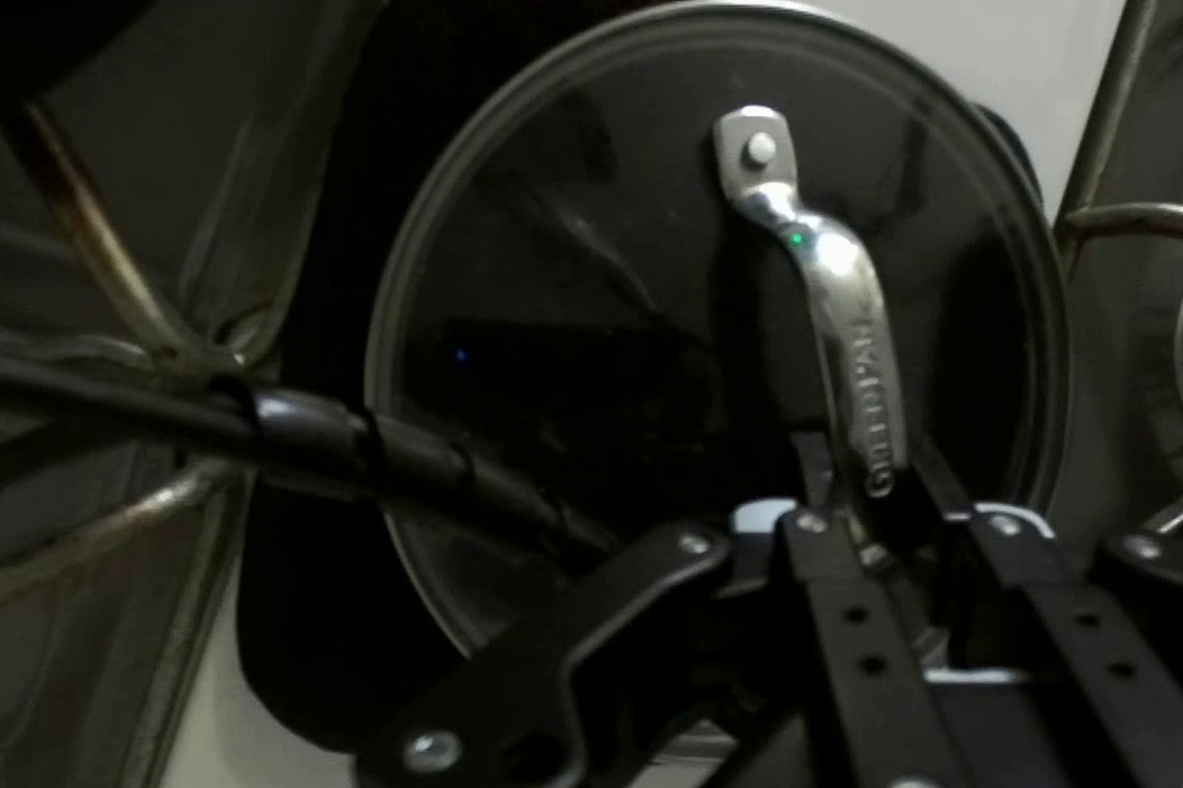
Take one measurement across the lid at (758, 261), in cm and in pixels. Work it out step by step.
Actual span ≈ 15.8 cm
Endpoints: (380, 290), (1050, 239)
Apparent span = sqrt((1050 - 380)^2 + (290 - 239)^2) = 672 px
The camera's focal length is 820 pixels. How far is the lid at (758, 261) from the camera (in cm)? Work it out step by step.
Depth = focal length * actual span / apparent span = 820 * 15.8 / 672 = 19.3 cm
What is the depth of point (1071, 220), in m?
0.229
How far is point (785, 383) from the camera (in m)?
0.191
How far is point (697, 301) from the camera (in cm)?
18.6
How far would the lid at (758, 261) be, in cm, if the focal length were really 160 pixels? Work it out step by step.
Depth = focal length * actual span / apparent span = 160 * 15.8 / 672 = 3.8 cm
